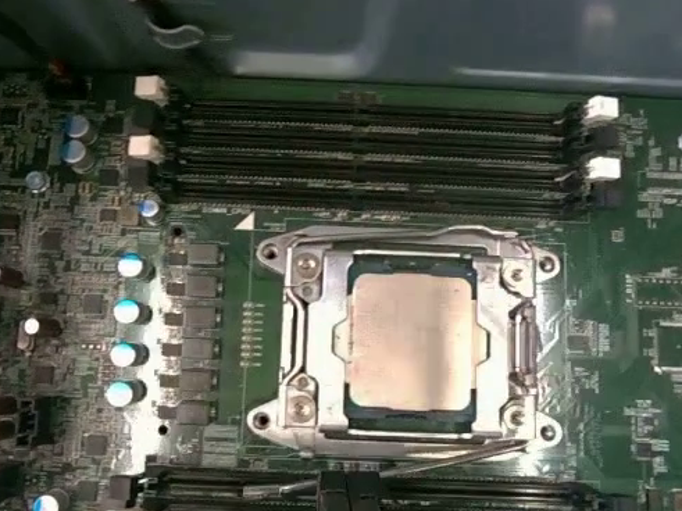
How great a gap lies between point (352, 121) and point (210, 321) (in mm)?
85

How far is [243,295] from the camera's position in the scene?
0.186m

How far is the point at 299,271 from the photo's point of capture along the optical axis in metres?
0.183

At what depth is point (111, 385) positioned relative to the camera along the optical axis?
0.170 m

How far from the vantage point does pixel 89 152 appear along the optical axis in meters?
0.186

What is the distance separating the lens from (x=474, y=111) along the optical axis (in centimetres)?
20.0

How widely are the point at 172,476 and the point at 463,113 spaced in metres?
0.158

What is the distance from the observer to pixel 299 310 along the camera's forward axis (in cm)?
18.1

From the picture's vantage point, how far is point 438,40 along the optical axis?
18.1 cm

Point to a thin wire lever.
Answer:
(466, 457)

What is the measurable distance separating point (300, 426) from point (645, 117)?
0.165 meters

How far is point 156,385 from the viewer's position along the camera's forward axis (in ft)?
0.586

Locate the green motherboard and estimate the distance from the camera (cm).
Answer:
(649, 292), 19.5 cm

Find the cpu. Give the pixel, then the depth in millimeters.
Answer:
[411,346], 178 millimeters

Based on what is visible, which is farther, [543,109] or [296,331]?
[543,109]

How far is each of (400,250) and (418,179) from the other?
0.027m

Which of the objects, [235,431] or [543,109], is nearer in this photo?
[235,431]

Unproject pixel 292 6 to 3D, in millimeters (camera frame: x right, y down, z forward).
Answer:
(-15, -74, 167)

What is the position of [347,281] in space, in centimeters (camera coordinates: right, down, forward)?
(0.2, 0.9, 18.3)
